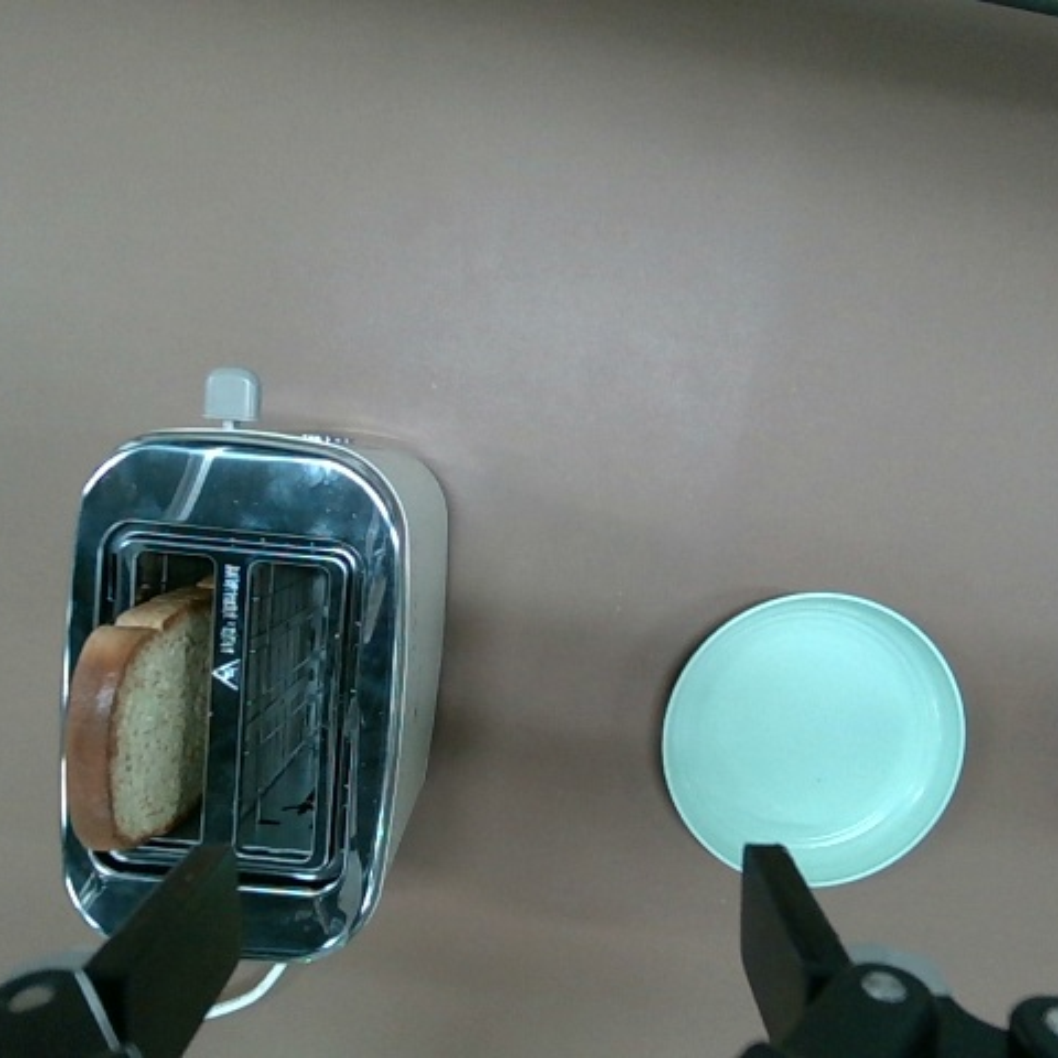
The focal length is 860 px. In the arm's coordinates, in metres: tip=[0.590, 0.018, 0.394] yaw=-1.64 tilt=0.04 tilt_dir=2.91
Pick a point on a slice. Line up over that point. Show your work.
Slice: pixel (135, 715)
Spot straight below the gripper: (535, 556)
Offset right in the image: about -0.164 m
Offset up in the image: about -0.031 m
Image right, in the arm's axes = (cos(yaw), sin(yaw)) = (cos(-1.64), sin(-1.64)) = (-0.069, -0.998)
Image up, in the arm's axes = (-sin(yaw), cos(yaw)) = (0.998, -0.069)
Move = offset right * image right + offset up * image up = -0.164 * (-0.069, -0.998) + (-0.031) * (0.998, -0.069) = (-0.020, 0.166) m
Target = tip + move = (0.590, 0.018) + (-0.020, 0.166) = (0.570, 0.184) m
Distance to move = sqrt((-0.020)^2 + 0.166^2) = 0.167 m
Lined up already (within 0.02 m)? 0.167 >= 0.02, so no
